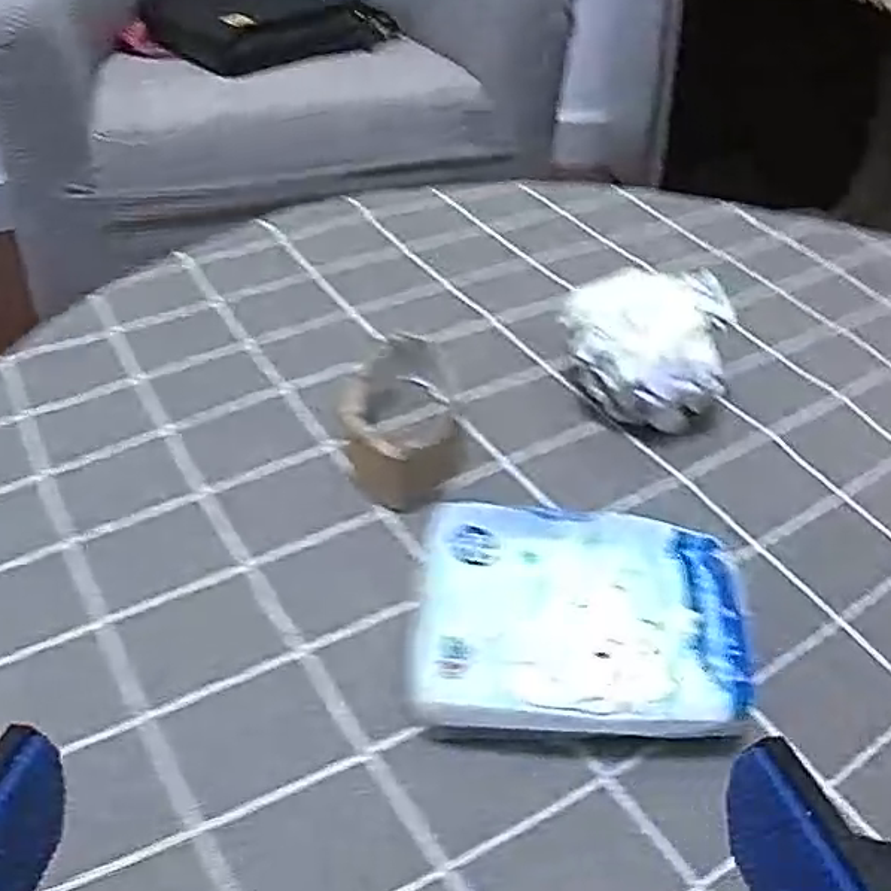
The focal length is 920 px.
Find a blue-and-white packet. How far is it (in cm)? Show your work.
Pixel: (584, 623)
Endpoints: (414, 616), (750, 634)
Apparent span = √((750 − 414)² + (634 − 616)²) = 336 px
Physical span ≈ 7.6 cm
Distance = focal length × physical span / apparent span = 920 × 7.6 / 336 = 20.8 cm
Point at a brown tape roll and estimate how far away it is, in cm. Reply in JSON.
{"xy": [398, 444], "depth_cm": 24.2}
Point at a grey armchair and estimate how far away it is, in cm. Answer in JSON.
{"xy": [279, 102], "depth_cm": 100.0}
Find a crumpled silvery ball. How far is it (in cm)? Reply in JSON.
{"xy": [647, 370], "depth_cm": 25.6}
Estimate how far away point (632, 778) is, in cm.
18.7
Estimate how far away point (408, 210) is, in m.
0.39
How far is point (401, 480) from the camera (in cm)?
24.6
